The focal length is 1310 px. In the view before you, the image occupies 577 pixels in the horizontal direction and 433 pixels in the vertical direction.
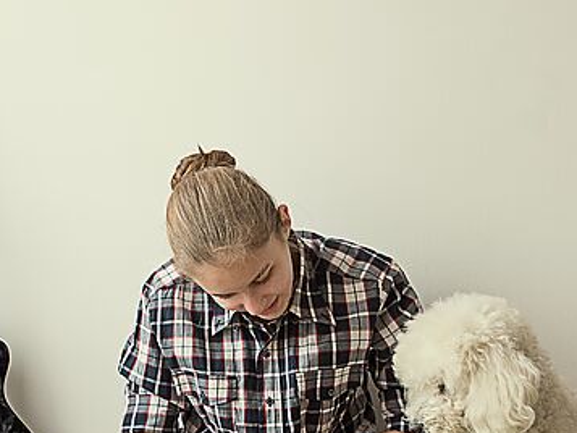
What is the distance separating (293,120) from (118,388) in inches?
26.2

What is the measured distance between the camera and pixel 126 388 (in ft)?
8.01

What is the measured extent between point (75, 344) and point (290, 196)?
55 centimetres

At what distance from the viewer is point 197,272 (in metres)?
2.07

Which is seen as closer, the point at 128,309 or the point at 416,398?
the point at 416,398

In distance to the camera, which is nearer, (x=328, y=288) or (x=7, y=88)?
(x=328, y=288)

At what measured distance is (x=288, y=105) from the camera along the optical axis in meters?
2.62

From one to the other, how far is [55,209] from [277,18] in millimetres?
601

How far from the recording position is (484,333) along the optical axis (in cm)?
207

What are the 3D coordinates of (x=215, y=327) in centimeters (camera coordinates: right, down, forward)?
(-13, 19, 228)

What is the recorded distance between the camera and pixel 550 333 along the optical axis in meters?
2.55

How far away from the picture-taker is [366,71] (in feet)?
8.49

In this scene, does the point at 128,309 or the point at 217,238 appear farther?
the point at 128,309

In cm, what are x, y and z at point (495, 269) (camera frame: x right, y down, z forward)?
(40, 10, 256)

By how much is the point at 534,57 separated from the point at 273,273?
2.41 ft

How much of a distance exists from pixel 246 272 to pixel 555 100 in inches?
31.4

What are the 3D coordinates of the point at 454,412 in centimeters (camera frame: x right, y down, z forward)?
(27, 32, 209)

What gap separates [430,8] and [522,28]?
0.59ft

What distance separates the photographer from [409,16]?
8.42 feet

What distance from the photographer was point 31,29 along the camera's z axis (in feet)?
8.89

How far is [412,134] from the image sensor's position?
101 inches
